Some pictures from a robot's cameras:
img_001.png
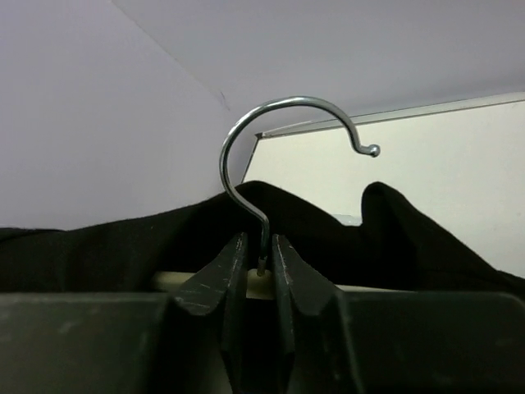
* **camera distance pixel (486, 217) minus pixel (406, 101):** -0.197 m
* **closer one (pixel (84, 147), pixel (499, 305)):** pixel (499, 305)
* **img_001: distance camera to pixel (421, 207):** 0.569 m
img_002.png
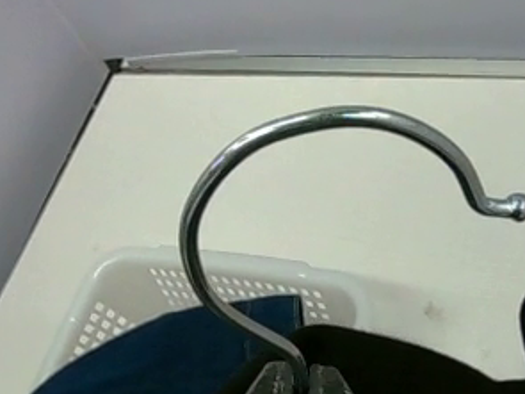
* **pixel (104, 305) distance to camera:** 0.619 m
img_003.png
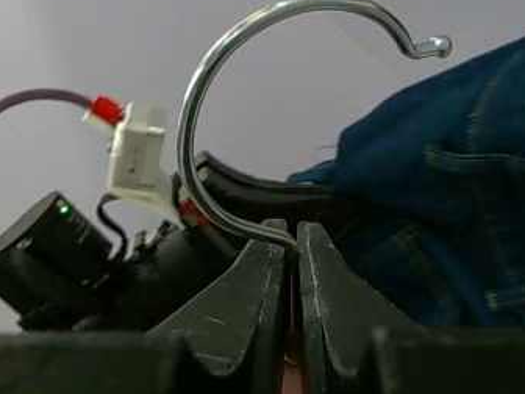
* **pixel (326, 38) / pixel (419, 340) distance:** 1.045 m
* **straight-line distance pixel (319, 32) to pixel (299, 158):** 0.226 m
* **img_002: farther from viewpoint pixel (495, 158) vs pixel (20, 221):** pixel (20, 221)
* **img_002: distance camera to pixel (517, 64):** 0.702 m
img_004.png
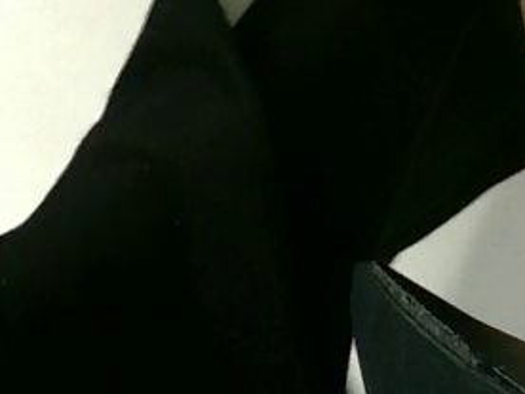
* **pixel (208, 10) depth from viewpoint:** 0.162 m
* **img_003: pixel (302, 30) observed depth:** 1.014 m
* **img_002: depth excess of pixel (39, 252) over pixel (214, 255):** 0.224 m
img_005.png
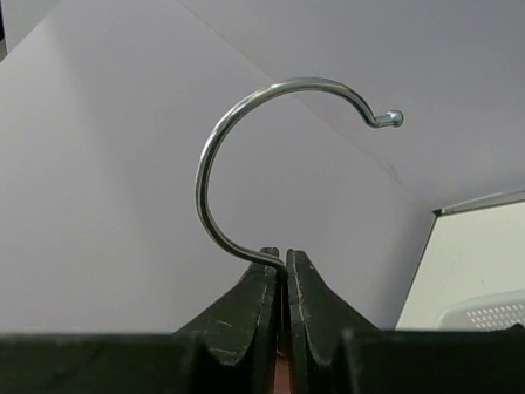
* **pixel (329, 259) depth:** 1.020 m
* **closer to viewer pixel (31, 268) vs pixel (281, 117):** pixel (31, 268)
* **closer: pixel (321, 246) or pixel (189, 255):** pixel (189, 255)
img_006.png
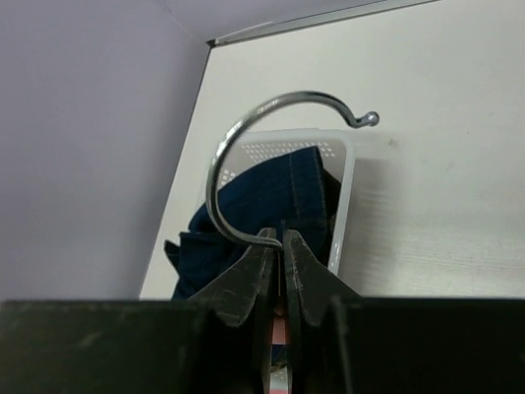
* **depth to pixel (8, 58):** 0.642 m
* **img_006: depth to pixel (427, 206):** 0.533 m
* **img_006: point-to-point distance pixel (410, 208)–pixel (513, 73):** 0.236 m
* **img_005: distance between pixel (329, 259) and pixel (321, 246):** 0.035 m
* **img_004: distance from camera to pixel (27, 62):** 0.696 m
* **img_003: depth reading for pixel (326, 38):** 1.037 m
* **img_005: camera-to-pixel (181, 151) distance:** 0.898 m
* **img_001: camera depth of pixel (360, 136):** 0.739 m
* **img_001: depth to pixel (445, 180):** 0.567 m
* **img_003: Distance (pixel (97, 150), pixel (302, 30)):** 0.399 m
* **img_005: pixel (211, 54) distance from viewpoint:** 0.965 m
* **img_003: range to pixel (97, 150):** 0.845 m
